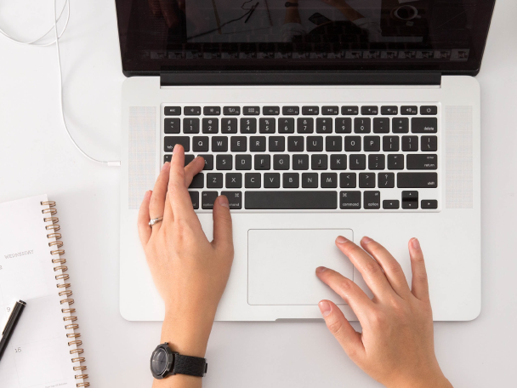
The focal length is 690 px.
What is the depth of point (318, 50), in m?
0.679
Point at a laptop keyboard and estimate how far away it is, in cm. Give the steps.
Position in the image: (309, 155)
Endpoints: (161, 151), (438, 162)
Size in pixels = sqrt((438 - 161)^2 + (162 - 151)^2) = 277 px
Physical size ≈ 27.4 cm
Depth = focal length * physical size / size in pixels = 690 * 27.4 / 277 = 68.3 cm
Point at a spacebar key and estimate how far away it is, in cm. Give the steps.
Position in the image: (289, 199)
Endpoints: (244, 199), (335, 199)
Size in pixels = 335 - 244 = 91 px
Physical size ≈ 9.0 cm
Depth = focal length * physical size / size in pixels = 690 * 9.0 / 91 = 68.2 cm
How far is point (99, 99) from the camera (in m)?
0.730
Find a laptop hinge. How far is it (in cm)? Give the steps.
Position in the image: (298, 78)
Endpoints: (161, 78), (440, 77)
Size in pixels = sqrt((440 - 161)^2 + (78 - 77)^2) = 279 px
Physical size ≈ 28.2 cm
Depth = focal length * physical size / size in pixels = 690 * 28.2 / 279 = 69.7 cm
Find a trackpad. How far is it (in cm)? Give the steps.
Position in the image: (293, 265)
Endpoints: (247, 275), (347, 257)
Size in pixels = sqrt((347 - 247)^2 + (275 - 257)^2) = 102 px
Physical size ≈ 9.9 cm
Depth = focal length * physical size / size in pixels = 690 * 9.9 / 102 = 67.0 cm
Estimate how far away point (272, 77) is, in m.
0.698
